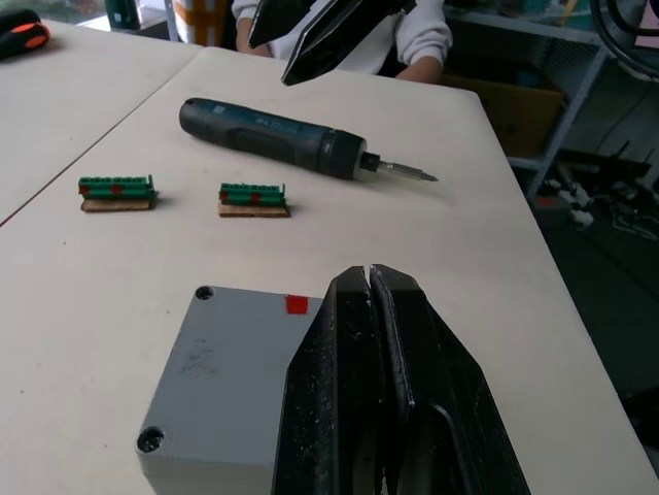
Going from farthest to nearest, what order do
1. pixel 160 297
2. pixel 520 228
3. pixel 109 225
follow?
pixel 520 228, pixel 109 225, pixel 160 297

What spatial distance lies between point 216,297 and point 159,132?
10.09 inches

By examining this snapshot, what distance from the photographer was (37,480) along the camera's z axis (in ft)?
0.504

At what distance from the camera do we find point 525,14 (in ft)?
3.876

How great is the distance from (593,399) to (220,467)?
0.194 metres

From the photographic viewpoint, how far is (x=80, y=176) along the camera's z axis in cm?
29.7

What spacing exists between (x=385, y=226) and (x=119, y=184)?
0.612ft

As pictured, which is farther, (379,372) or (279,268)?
(279,268)

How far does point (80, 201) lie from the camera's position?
27.7 centimetres

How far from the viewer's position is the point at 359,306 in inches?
2.88

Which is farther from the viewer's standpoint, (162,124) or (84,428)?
(162,124)

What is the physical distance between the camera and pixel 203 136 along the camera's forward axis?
35.0cm

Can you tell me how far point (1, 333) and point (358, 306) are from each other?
21.0cm

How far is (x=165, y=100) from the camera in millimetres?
411

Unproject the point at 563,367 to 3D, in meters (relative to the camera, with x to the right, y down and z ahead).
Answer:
(0.130, 0.067, 0.222)

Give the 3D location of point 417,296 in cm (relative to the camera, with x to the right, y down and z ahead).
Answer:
(1.6, 0.9, 7.5)

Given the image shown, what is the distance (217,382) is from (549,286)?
0.231 metres

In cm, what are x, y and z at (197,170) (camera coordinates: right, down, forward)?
(-10.7, -6.1, 32.4)

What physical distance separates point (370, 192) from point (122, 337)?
0.209 m

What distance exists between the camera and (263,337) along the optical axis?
0.152 m

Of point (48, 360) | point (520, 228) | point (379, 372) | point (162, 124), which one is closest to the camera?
point (379, 372)

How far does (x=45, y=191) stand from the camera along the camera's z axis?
281 millimetres

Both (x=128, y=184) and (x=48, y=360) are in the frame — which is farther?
(x=128, y=184)
